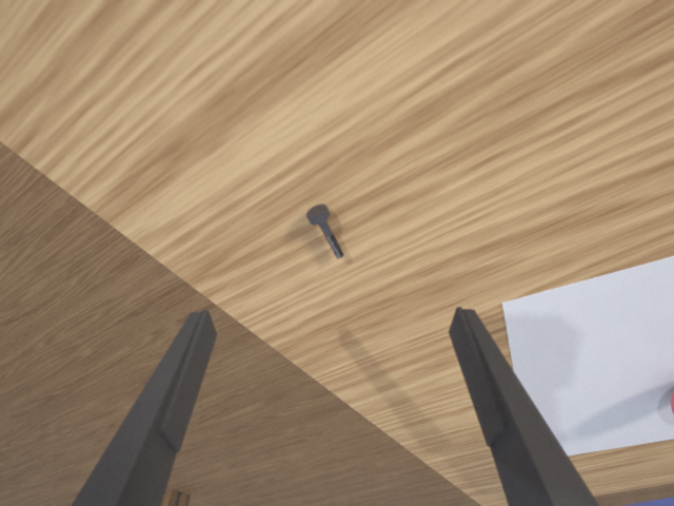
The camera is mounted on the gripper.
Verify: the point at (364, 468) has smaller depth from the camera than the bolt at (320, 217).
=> No
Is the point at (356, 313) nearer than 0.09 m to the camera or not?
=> No
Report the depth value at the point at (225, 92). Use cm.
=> The camera is 11 cm from the point at (225, 92).
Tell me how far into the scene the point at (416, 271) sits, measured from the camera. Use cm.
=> 17 cm from the camera.
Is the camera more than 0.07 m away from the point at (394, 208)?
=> Yes
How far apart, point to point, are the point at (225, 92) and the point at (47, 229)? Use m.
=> Roughly 1.32 m.
